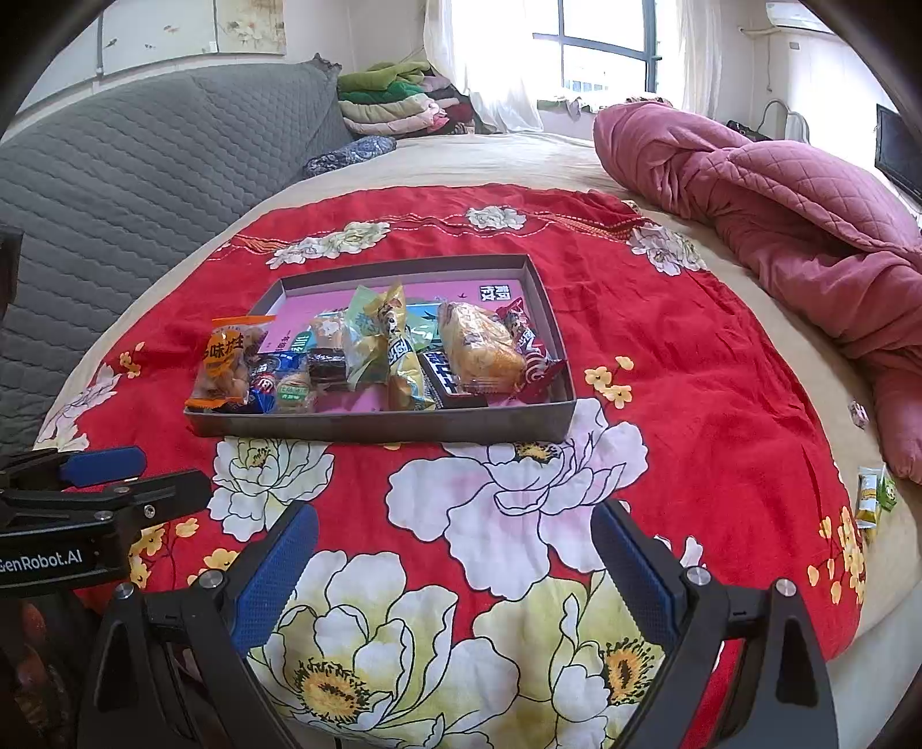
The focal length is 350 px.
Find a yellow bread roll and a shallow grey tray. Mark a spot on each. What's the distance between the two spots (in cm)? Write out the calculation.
Yellow bread roll: at (479, 346), depth ≈ 23.0 cm
Shallow grey tray: at (381, 430), depth ≈ 22.6 cm
Gap across the image ≈ 8.4 cm
Depth gap = 23.0 - 22.6 = 0.4 cm
Distance = sqrt(gap across the image^2 + depth gap^2) = sqrt(8.4^2 + 0.4^2) = 8.4 cm
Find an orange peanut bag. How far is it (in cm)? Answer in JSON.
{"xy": [225, 360], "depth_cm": 22.9}
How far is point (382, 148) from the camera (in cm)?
116.6
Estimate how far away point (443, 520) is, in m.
0.198
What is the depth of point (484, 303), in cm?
34.8
